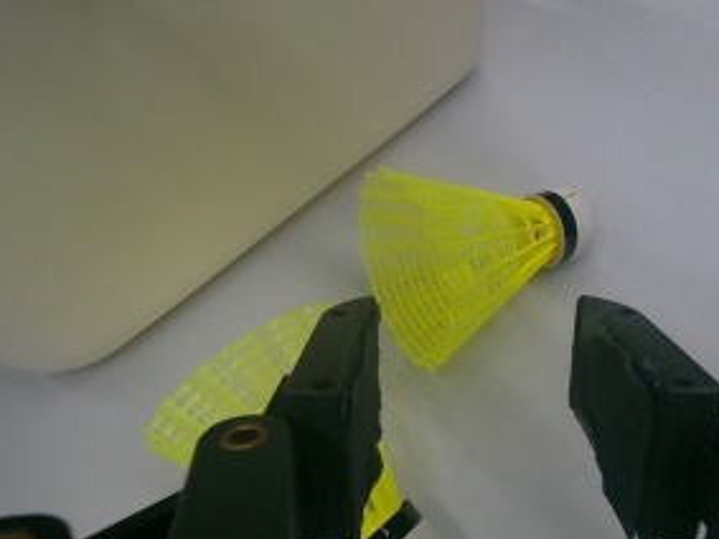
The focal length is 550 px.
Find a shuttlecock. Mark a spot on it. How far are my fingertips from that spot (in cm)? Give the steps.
Where the fingertips would meet: at (472, 337), depth ≈ 11.2 cm
Shuttlecock: at (461, 240), depth ≈ 17.9 cm
Ahead = object depth − fingertip depth = 17.9 − 11.2 = 6.7 cm
Right of the fingertips ≈ 0.2 cm
Down from the fingertips ≈ -2.7 cm
Distance = √(ahead² + right² + down²) = √(6.7² + 0.2² + (-2.7)²) = 7.2 cm
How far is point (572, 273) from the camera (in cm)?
20.4
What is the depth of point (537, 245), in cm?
18.2
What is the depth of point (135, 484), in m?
0.178
